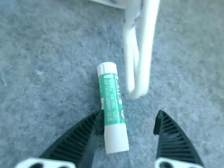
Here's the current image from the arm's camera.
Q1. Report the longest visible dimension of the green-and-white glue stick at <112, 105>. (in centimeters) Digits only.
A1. 8.1

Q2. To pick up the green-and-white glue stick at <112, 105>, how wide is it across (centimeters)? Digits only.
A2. 1.9

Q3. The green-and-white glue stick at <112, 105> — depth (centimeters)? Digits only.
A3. 13.8

